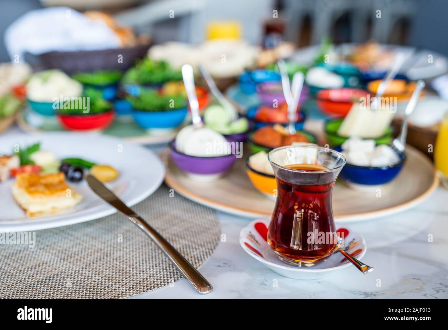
Between the spot at pixel 280,139 and the tulip-shaped tea glass at pixel 304,203, the object deeper in the scene is the spot at pixel 280,139.
The distance from the camera to the white plate at pixel 286,270 comes out to 56.3 centimetres.
In this image, the depth of the stainless steel knife is roughly 59.5 centimetres.
Between the spot at pixel 360,146 and the spot at pixel 67,267, the lens is nearest to the spot at pixel 67,267.
The camera sees the spot at pixel 233,210 at a depth of 67.1 centimetres.
